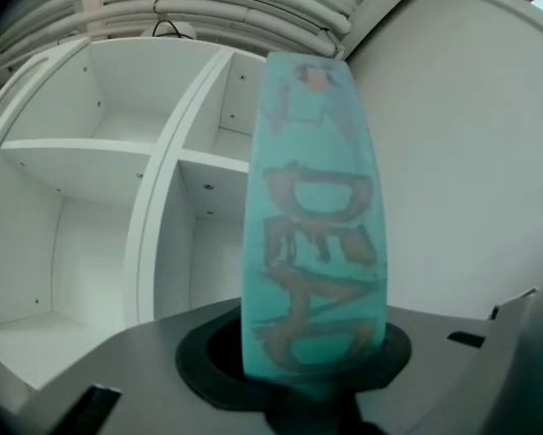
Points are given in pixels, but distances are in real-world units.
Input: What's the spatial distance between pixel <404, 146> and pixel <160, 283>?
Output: around 744 mm
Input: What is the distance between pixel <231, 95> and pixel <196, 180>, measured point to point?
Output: around 311 mm
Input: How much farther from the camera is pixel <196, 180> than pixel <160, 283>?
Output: around 46 mm
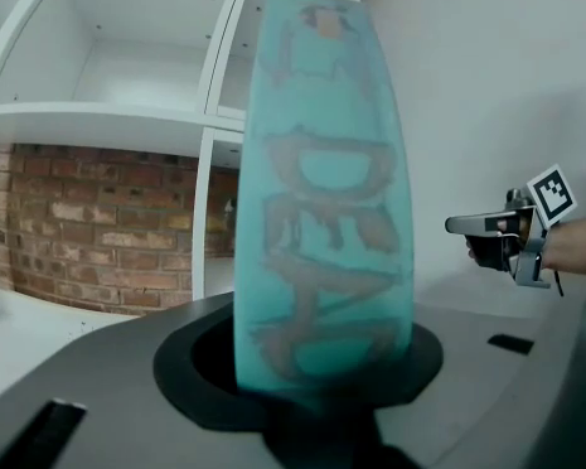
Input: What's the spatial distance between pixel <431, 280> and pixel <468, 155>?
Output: around 385 mm
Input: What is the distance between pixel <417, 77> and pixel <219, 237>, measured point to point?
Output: around 864 mm
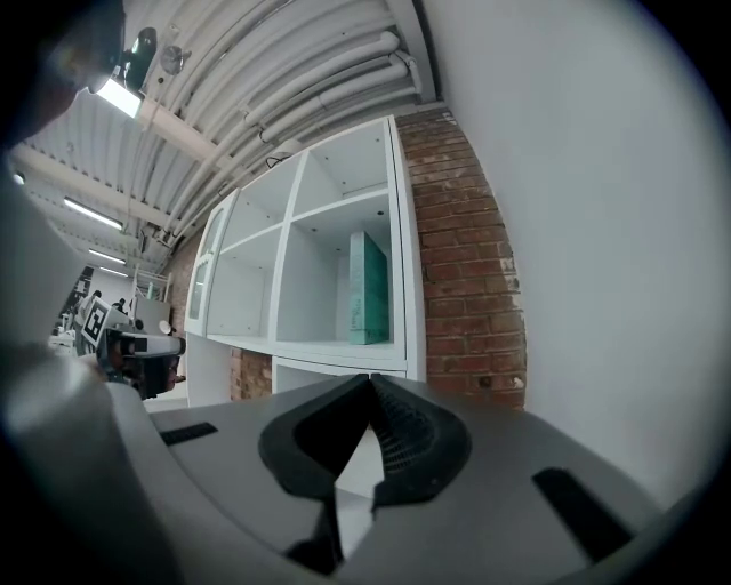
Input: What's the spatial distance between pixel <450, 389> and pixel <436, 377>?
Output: around 55 mm
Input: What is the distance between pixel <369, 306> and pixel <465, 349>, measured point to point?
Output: around 339 mm
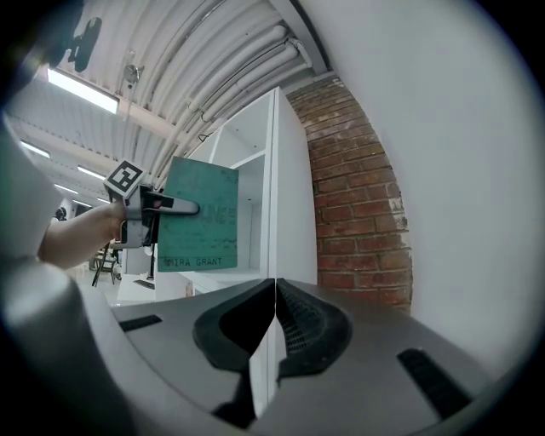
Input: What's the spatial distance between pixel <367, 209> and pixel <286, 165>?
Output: around 327 mm
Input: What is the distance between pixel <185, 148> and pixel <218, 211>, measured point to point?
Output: around 1728 mm
